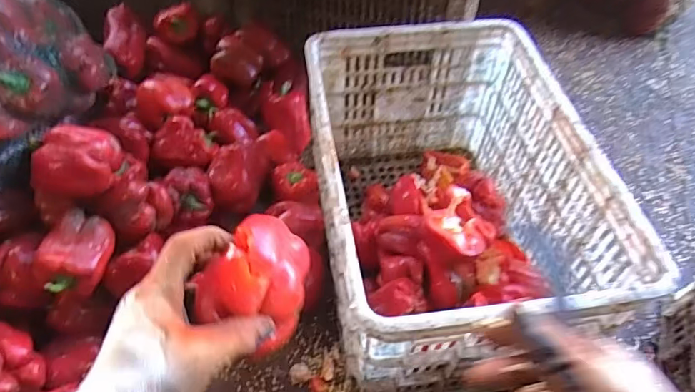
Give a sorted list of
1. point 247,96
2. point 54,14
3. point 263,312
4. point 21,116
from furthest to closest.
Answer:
point 247,96 > point 54,14 > point 21,116 > point 263,312

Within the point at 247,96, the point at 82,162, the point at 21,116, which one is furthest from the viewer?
the point at 247,96

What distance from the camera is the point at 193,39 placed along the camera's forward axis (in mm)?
1024

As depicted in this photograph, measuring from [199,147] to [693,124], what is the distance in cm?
97.5

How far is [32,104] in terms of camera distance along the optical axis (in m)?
0.714

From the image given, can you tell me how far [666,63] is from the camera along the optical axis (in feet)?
3.655

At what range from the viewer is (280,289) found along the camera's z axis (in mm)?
371

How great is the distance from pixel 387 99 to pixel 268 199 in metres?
0.277

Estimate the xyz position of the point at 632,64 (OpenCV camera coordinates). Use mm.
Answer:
(648, -298, 1122)

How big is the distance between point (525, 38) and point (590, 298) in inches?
16.89

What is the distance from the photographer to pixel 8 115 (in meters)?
0.710

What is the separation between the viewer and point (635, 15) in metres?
1.160

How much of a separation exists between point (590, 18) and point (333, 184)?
98.4cm

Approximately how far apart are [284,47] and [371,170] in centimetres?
32.3

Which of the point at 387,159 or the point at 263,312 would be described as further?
the point at 387,159

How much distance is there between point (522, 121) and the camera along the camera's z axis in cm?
76.9

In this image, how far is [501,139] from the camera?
85.0 centimetres

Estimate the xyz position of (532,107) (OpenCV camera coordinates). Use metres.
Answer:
(0.278, -0.132, 0.738)

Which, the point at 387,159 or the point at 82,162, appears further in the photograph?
the point at 387,159

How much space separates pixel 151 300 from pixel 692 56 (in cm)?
127.1

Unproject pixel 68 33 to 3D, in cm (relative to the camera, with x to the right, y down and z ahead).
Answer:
(-46.8, -27.0, 81.5)

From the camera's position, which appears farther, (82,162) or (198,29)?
(198,29)

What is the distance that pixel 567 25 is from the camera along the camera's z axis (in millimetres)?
1271
